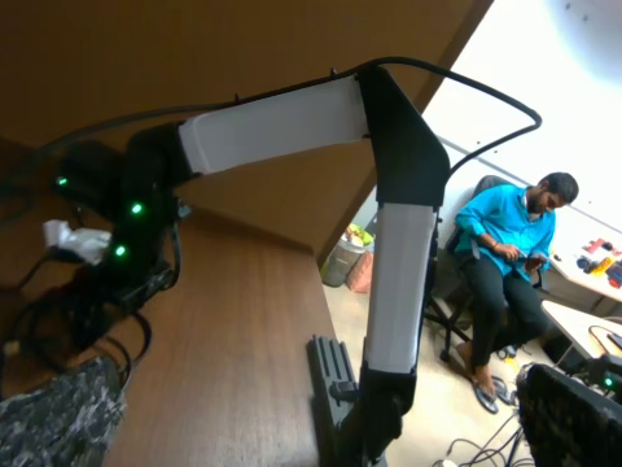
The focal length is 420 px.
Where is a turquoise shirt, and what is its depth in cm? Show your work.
Location: (493, 214)
Edge pixels: (464, 206), (548, 249)
Size in the image = √((548 − 464)² + (249 − 206)²) = 94 px
Actual size ≈ 56.5 cm
Distance from the camera = focal length × actual size / size in the image = 420 × 56.5 / 94 = 252.4 cm
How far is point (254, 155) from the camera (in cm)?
40.8
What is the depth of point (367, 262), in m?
2.755
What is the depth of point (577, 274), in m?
2.721
